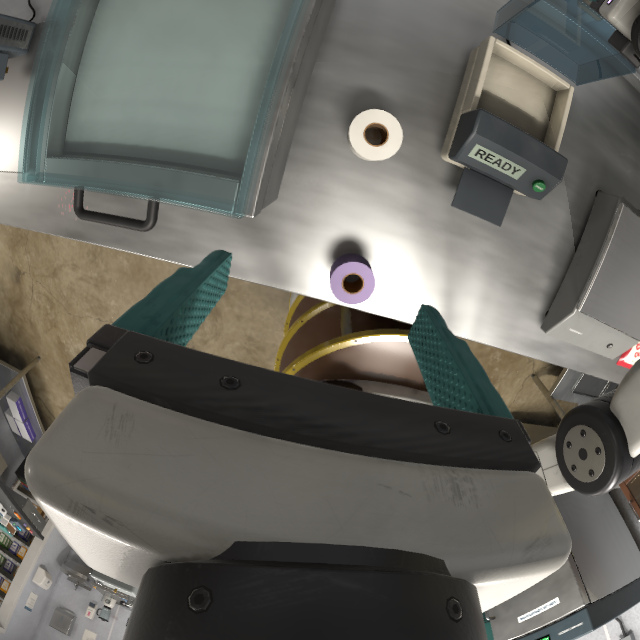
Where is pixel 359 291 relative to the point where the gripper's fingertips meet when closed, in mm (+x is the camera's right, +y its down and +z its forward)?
(63, -34, 359)

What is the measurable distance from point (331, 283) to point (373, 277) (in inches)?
2.75

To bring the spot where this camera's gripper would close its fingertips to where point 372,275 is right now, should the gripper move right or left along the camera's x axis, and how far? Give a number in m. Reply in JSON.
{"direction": "right", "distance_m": 0.084}

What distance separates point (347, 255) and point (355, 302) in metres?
0.08

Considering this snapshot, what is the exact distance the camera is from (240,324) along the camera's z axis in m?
1.66

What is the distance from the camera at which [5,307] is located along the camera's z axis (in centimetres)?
166.7

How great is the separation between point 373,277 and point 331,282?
70 mm

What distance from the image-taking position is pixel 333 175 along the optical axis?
50.7cm

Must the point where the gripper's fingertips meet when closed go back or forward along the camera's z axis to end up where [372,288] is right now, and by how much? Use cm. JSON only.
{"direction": "forward", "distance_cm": 35.6}

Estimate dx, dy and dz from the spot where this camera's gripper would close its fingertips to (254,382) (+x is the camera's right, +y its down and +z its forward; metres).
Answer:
(-0.017, 0.027, -0.115)

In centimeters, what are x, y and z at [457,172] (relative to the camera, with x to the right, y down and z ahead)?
(23.6, -25.3, 49.2)

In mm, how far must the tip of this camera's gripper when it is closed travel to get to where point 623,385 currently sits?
285

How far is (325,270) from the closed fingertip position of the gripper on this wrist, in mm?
405

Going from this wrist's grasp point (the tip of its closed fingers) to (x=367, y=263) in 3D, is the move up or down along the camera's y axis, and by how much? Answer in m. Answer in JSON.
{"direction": "up", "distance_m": 0.082}

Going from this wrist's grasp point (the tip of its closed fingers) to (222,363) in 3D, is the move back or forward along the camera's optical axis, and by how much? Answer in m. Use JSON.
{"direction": "back", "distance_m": 0.112}

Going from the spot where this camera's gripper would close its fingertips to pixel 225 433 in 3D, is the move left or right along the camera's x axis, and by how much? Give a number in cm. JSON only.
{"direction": "left", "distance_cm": 1.9}

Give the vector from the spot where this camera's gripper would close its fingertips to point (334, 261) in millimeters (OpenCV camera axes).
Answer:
(23, -90, 388)

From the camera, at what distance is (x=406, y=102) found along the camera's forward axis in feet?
1.46

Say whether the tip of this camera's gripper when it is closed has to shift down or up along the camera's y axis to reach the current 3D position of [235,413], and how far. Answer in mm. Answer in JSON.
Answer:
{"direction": "down", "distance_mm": 31}

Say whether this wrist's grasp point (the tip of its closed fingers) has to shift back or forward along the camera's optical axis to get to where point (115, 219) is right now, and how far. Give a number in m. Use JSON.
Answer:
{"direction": "forward", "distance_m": 0.147}
